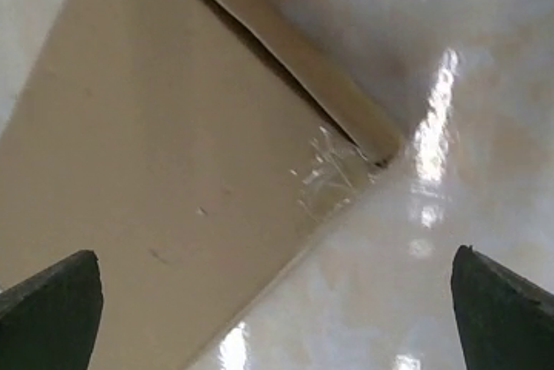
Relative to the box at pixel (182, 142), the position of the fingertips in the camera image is lower.
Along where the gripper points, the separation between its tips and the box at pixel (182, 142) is 7.6 cm.
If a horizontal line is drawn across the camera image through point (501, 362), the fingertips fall above it.
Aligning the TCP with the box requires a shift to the left.
